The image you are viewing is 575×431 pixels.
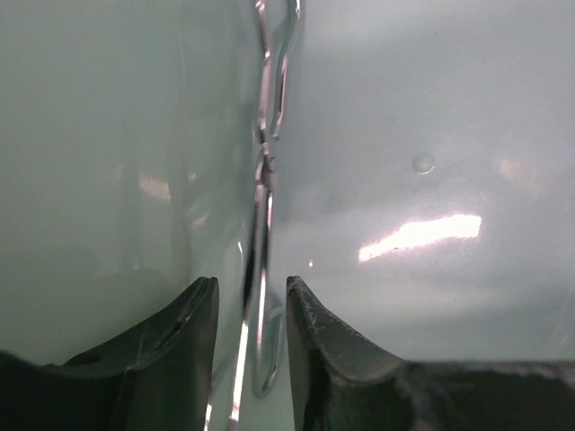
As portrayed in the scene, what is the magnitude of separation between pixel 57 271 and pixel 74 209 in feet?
0.136

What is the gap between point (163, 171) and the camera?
0.177 m

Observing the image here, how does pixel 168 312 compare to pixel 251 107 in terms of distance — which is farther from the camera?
pixel 251 107

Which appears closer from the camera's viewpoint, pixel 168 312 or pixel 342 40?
pixel 168 312

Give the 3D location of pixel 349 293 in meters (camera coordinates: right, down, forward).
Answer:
(0.030, 0.038, 0.190)

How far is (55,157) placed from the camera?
0.180 m

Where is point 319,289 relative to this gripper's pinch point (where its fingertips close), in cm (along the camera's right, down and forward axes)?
(2.9, 1.0, 4.3)

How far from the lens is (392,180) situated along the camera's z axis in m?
0.166

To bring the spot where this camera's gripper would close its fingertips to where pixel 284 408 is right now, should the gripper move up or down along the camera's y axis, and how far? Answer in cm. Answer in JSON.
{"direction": "down", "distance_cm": 8.4}

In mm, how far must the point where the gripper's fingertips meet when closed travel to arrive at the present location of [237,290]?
49

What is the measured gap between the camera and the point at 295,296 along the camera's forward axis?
12.3 centimetres

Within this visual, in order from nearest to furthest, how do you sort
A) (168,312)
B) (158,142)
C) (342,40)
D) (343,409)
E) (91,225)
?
(343,409)
(168,312)
(342,40)
(158,142)
(91,225)

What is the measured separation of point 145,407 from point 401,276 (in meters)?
0.142

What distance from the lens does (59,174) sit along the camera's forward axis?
18.3 cm

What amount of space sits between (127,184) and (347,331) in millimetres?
135

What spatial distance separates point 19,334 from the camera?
227 millimetres

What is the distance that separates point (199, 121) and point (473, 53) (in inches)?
4.36

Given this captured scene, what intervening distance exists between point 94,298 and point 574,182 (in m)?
0.237

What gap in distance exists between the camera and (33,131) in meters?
0.176

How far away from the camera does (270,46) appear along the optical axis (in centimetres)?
15.0

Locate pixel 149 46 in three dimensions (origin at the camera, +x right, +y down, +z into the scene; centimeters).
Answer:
(-5.7, -7.0, 15.7)

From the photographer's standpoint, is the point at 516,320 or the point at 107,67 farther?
the point at 516,320

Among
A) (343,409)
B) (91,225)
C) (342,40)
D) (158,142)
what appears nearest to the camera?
(343,409)

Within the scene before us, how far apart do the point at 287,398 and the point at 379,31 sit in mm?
189

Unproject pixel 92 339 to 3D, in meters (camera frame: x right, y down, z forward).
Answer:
(-0.116, 0.074, 0.222)

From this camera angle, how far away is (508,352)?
194 mm

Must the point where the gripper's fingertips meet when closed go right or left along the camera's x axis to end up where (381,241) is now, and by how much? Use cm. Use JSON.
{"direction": "right", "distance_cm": 5.6}
